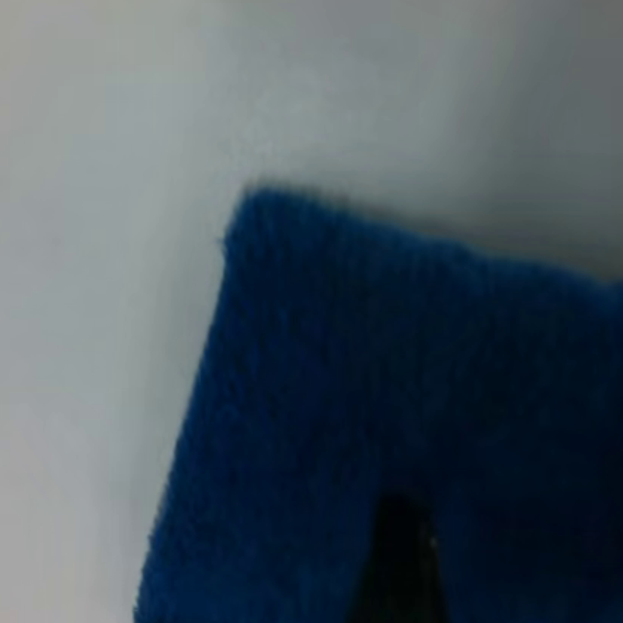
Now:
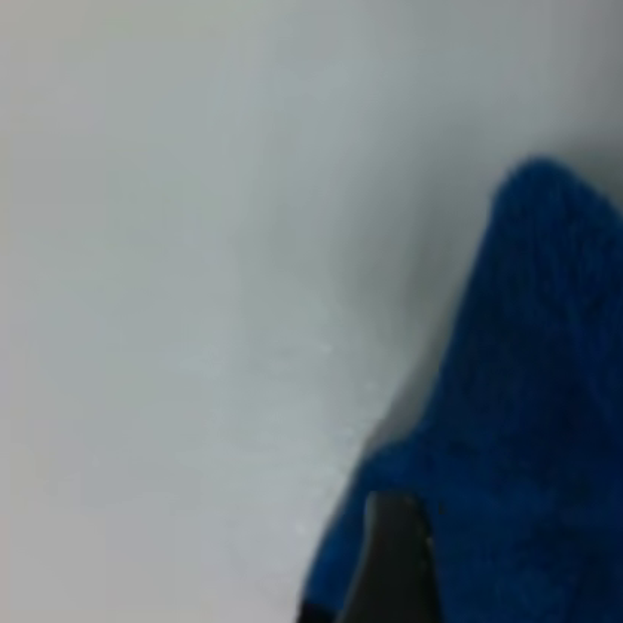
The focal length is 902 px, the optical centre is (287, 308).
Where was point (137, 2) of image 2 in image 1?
out of view
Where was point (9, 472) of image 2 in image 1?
out of view
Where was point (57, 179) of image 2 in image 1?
out of view
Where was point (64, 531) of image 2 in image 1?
out of view
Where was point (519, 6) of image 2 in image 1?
out of view
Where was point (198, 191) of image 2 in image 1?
out of view
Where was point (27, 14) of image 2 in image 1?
out of view
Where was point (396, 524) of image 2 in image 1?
on the gripper
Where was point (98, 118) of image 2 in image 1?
out of view
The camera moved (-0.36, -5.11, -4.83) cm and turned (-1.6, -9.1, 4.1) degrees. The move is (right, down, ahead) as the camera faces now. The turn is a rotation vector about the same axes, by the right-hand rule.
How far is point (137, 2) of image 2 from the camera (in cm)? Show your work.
Match in image 1: out of view, so can't triangulate
Estimated depth ≈ 15.0 cm
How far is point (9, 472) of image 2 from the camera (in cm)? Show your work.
Match in image 1: out of view, so can't triangulate
Estimated depth ≈ 19.1 cm
